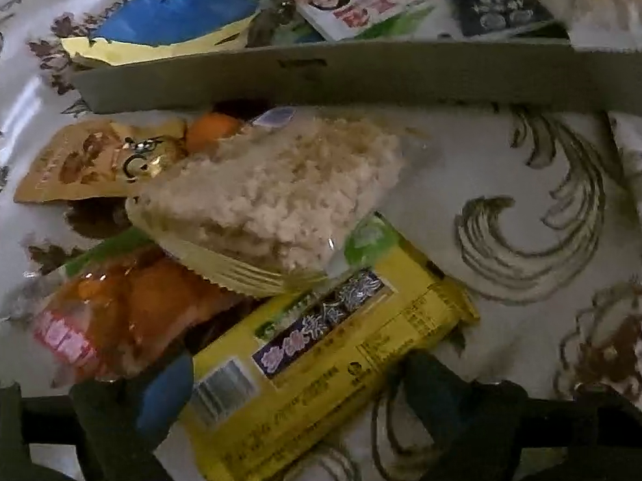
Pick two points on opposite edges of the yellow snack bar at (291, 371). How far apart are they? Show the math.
Physical span ≈ 10.6 cm
Edges: (193, 449), (430, 263)
Span in pixels = √((430 - 193)² + (449 - 263)²) = 301 px
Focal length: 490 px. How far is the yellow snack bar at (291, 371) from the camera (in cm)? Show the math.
Distance = focal length · physical span / span in pixels = 490 · 10.6 / 301 = 17.3 cm
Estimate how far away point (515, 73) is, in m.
0.18
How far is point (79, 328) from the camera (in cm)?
16.4
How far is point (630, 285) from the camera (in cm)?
13.5
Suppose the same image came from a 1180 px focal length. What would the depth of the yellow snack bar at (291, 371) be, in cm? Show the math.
Distance = focal length · physical span / span in pixels = 1180 · 10.6 / 301 = 41.6 cm
